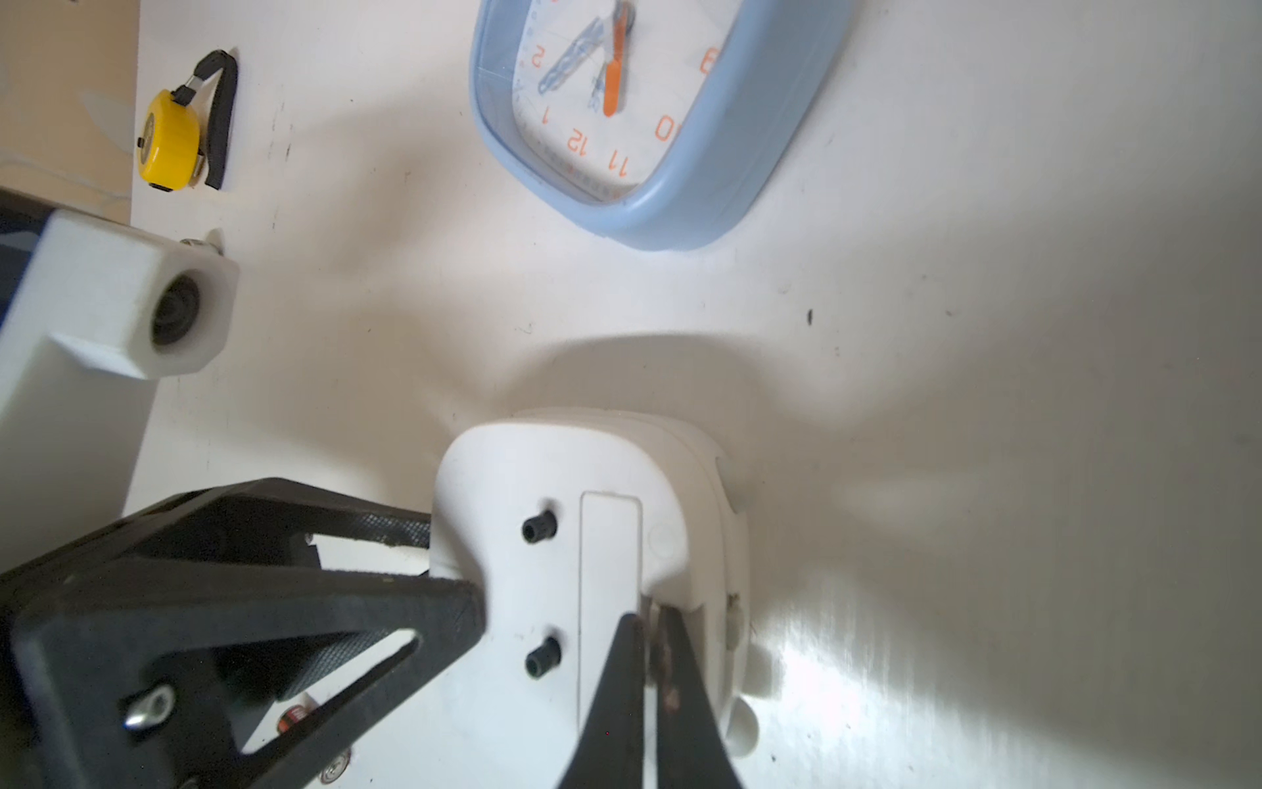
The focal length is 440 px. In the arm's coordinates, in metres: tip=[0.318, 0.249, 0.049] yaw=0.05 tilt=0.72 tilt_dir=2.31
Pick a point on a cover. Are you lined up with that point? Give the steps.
Cover: pixel (610, 546)
Where the gripper would land, going straight down: (708, 581)
Offset right in the picture ≈ -0.010 m
Offset up in the picture ≈ 0.016 m
Picture right, in the arm's axes = (cos(yaw), sin(yaw)) = (cos(0.05), sin(0.05)) = (0.999, 0.050)
Picture up, in the arm's axes = (-sin(yaw), cos(yaw)) = (-0.050, 0.999)
Move = offset right · picture right + offset up · picture up = -0.010 · (0.999, 0.050) + 0.016 · (-0.050, 0.999) = (-0.011, 0.015) m
New position = tip + move = (0.318, 0.249) + (-0.011, 0.015) = (0.307, 0.264) m
Length of the move = √((-0.011)² + 0.015²) = 0.019 m
Lined up (within 0.02 m)? 0.019 < 0.02, so yes
